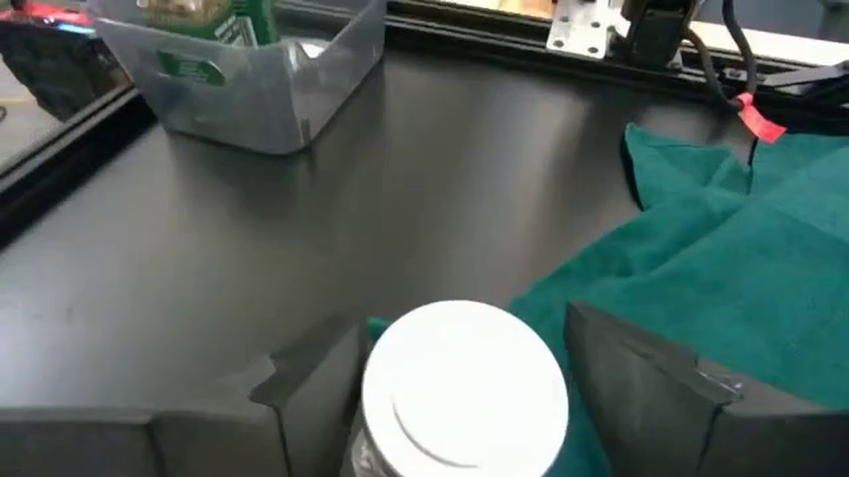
Suppose the left side of the image were blacked out. Would the part of the green cloth at (720, 270) be hidden?
no
If this photo were mirrored side-to-side, on which side of centre would the green cloth at (720, 270) be: right or left?
left
